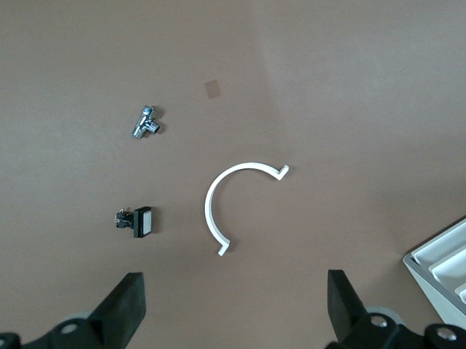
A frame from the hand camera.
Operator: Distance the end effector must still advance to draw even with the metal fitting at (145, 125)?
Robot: 39.2 cm
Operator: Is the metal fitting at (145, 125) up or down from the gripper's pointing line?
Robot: Up
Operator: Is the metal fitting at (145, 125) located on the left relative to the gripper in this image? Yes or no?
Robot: Yes
